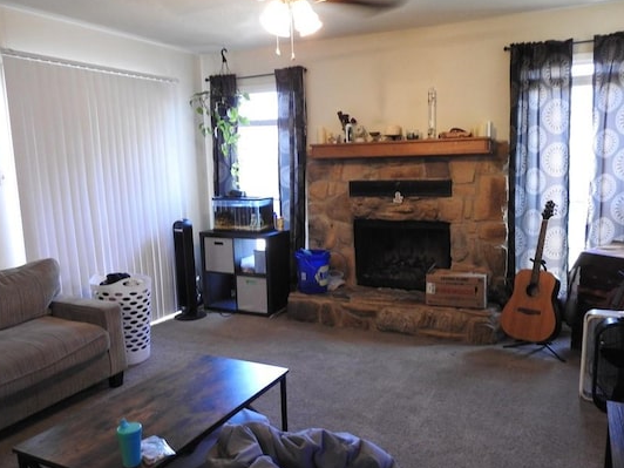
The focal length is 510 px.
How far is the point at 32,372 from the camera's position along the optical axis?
2.61m

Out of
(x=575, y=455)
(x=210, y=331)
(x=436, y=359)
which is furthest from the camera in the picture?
(x=210, y=331)

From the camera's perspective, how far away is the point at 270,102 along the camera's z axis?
4.84 meters

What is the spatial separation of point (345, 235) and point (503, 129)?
1.58 m

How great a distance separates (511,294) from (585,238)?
0.68 m

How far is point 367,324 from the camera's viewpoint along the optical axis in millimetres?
4081

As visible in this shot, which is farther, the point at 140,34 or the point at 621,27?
the point at 140,34

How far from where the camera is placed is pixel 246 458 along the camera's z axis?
170cm

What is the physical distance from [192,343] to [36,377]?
1.39 m

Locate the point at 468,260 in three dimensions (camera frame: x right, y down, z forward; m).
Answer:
(1.27, 0.22, 4.07)

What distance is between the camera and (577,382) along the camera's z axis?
116 inches

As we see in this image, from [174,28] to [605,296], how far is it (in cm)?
369

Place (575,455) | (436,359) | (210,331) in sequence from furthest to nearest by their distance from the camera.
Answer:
(210,331) > (436,359) > (575,455)

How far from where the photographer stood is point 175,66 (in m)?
4.73

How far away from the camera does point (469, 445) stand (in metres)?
2.37

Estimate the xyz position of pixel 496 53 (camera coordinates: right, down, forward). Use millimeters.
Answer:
(1418, -1383, 3882)

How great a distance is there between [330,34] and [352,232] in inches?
66.3

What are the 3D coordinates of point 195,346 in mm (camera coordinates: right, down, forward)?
(-886, 858, 3848)

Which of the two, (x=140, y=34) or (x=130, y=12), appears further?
(x=140, y=34)

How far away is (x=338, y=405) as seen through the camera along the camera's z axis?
2.82 m

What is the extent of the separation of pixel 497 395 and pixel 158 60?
3856mm

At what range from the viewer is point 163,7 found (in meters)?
3.45
